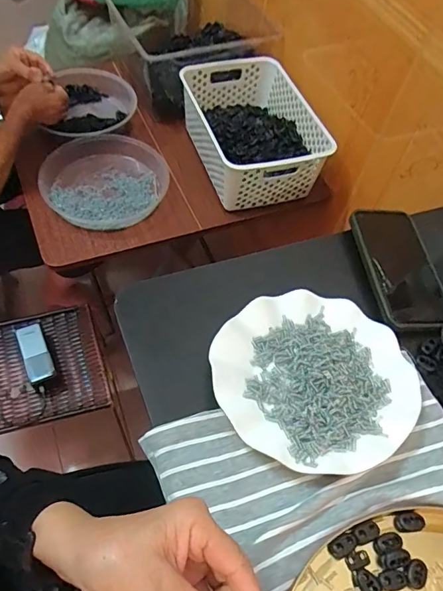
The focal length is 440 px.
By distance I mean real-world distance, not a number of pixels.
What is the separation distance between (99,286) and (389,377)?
1.026m

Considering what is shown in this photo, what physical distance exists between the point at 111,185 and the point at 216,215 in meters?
0.216

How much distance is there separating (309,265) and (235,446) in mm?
239

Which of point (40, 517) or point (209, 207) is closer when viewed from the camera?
point (40, 517)

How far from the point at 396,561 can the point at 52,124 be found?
929 millimetres

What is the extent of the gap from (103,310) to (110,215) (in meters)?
0.577

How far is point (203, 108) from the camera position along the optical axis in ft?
3.346

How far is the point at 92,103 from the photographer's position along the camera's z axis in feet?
3.420

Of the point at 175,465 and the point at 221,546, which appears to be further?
the point at 175,465

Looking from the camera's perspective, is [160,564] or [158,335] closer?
[160,564]

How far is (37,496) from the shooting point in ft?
0.964

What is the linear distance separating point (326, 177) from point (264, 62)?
0.914 ft

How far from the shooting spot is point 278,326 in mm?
456

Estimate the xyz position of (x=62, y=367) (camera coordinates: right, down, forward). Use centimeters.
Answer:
(-32.8, 14.9, 86.8)

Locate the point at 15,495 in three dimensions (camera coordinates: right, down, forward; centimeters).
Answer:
(-14.8, 14.4, 29.1)

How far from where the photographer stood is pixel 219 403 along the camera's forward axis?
38.2cm

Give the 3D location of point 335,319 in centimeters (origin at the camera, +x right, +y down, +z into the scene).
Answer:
(11.5, 2.7, 46.5)

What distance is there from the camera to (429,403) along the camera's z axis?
0.425m

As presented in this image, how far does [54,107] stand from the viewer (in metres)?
0.886

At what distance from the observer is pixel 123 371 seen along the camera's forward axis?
1189 millimetres

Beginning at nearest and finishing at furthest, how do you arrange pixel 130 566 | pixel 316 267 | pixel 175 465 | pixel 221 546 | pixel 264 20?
pixel 130 566
pixel 221 546
pixel 175 465
pixel 316 267
pixel 264 20

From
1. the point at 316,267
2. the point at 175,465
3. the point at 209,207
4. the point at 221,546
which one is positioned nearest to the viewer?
the point at 221,546

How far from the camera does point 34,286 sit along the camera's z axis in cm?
126.5
